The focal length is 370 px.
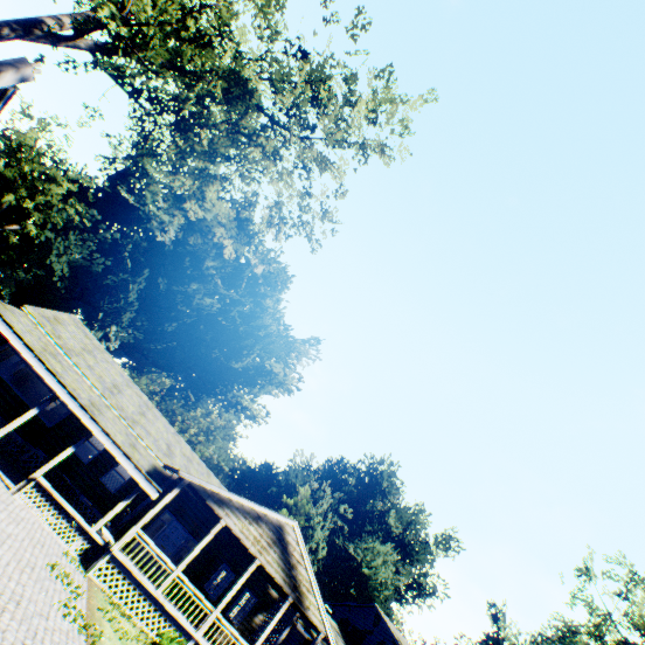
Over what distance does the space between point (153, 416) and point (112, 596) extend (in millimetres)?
10888

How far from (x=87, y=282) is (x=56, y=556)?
1393 inches

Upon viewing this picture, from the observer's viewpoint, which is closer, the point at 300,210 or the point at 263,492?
the point at 300,210

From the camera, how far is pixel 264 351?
168ft

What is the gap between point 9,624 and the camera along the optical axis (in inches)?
274

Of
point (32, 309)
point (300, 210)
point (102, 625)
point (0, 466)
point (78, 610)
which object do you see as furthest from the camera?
point (300, 210)

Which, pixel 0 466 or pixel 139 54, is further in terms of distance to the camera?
pixel 0 466

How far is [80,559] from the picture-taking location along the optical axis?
13.9 m

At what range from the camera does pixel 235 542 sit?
19.4m

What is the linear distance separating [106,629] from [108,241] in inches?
1508

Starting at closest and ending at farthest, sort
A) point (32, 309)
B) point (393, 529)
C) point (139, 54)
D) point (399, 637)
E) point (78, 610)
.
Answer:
point (78, 610)
point (139, 54)
point (32, 309)
point (399, 637)
point (393, 529)

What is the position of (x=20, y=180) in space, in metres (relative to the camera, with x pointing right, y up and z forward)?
(-31.90, 14.88, 40.73)

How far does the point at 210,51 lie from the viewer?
38.0 ft

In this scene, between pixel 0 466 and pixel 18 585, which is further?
pixel 0 466

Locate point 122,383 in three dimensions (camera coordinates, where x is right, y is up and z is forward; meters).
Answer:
(-11.99, -3.73, 22.45)

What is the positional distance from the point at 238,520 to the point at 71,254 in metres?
39.6

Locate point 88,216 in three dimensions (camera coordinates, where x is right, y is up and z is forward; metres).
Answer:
(-23.82, 10.65, 38.95)

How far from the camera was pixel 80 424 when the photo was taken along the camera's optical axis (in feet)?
61.5

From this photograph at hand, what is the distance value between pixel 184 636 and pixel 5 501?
8.64 meters

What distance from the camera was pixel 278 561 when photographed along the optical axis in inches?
673

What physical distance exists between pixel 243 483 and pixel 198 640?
137 feet

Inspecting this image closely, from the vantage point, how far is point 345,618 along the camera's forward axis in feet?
110

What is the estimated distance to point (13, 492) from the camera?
13520mm
